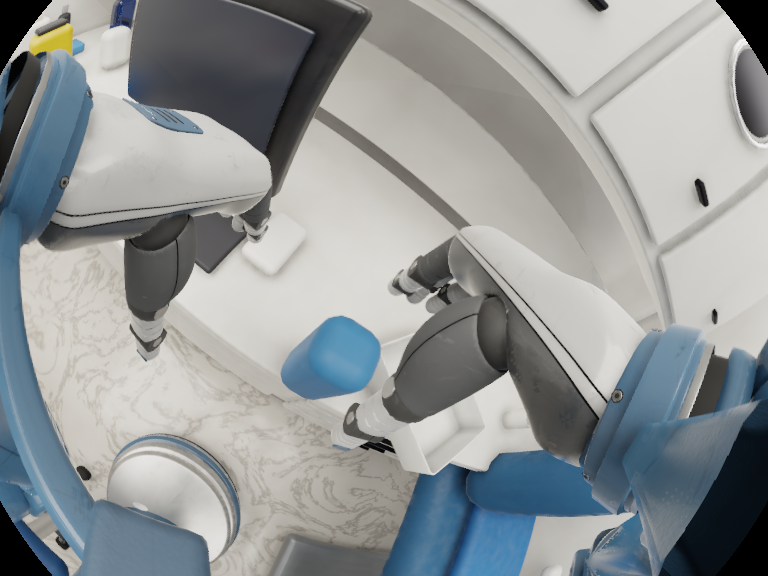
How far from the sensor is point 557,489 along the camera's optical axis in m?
0.385

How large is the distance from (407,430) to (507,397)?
489mm

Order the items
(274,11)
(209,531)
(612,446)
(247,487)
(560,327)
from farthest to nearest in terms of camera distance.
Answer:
(247,487)
(209,531)
(274,11)
(560,327)
(612,446)

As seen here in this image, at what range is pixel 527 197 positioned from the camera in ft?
2.572

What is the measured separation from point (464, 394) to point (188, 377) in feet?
4.427

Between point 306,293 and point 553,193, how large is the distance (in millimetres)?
1048

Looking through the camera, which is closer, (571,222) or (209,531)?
(209,531)

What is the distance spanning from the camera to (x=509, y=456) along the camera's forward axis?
0.584m

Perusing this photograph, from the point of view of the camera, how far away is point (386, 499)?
3.935 feet

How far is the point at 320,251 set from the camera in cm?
60.3

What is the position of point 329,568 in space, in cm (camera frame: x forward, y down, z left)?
(76.8, 141.0, 27.4)

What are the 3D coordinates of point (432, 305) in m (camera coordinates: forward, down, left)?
(0.285, 0.019, -0.053)

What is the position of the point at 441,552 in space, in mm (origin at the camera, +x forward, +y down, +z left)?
(517, 827, -180)

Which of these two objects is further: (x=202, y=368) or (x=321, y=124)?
(x=202, y=368)

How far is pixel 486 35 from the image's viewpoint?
264 mm

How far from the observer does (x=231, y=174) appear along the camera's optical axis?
0.352 feet

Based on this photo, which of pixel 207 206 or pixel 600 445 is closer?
pixel 600 445

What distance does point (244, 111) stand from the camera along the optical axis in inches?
10.43

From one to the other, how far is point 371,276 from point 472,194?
19.66 inches

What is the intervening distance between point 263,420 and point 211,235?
40.16 inches

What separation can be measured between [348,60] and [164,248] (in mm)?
899

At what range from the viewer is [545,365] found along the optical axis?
2.69 inches

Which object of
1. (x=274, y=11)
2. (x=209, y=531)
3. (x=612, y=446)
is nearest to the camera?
(x=612, y=446)
